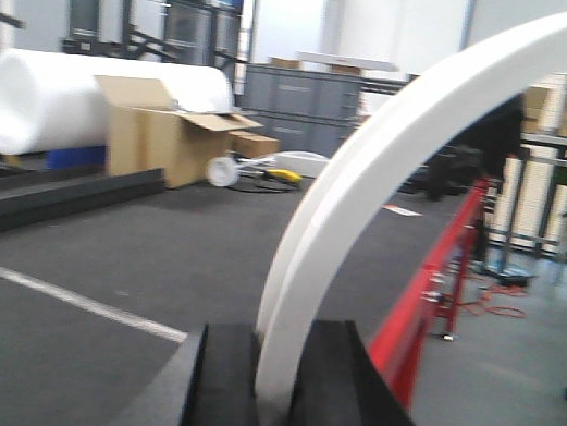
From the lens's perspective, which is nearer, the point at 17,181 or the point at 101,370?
the point at 101,370

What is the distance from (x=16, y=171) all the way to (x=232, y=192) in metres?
0.707

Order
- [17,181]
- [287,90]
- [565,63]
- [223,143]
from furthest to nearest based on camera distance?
[287,90] → [223,143] → [17,181] → [565,63]

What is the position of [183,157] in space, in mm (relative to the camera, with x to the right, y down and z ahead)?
(-335, -185, 1784)

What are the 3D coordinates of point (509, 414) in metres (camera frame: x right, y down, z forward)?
(0.842, 0.751, 2.077)

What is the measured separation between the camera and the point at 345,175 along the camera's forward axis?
102mm

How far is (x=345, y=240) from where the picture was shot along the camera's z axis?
3.70 inches

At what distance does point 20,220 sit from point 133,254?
0.987 feet

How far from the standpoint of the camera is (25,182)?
1.634 meters

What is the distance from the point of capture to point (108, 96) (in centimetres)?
177.1

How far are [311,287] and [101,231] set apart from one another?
132.7 centimetres

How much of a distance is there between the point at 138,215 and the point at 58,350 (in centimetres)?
79.2

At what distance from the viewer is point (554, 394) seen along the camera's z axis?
2249 mm

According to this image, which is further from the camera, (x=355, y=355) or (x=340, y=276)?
(x=340, y=276)

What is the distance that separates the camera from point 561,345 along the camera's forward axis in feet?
8.869

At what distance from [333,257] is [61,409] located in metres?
0.645

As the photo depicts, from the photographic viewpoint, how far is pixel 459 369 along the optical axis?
2347 millimetres

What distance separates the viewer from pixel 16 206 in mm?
1245

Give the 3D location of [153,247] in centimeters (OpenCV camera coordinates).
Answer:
(-31.0, 8.3, 127.7)

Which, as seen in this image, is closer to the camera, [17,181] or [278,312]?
[278,312]

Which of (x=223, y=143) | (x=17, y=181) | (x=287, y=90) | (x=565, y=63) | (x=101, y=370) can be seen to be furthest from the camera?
(x=287, y=90)

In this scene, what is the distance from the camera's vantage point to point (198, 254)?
126.7 cm

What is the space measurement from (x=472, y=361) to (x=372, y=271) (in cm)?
140.0
